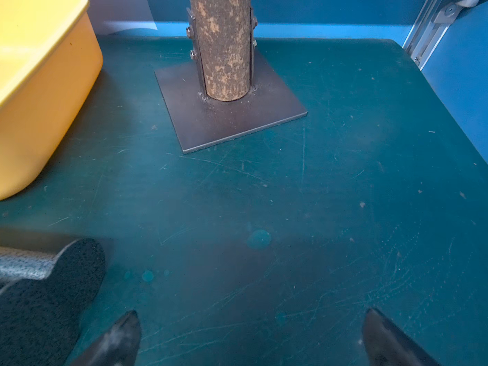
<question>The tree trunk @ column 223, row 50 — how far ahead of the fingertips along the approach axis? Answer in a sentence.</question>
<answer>The axial distance from the jaws to the tree trunk @ column 223, row 50 is 19 cm.</answer>
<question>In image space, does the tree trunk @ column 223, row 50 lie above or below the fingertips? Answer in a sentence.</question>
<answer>In the picture, the tree trunk @ column 223, row 50 is above the fingertips.</answer>
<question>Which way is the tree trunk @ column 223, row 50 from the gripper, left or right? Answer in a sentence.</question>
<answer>Relative to the end effector, the tree trunk @ column 223, row 50 falls on the left.</answer>
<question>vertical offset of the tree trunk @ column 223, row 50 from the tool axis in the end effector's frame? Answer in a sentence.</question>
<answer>In the wrist camera image, the vertical offset of the tree trunk @ column 223, row 50 from the gripper's pointing line is 11 cm up.</answer>
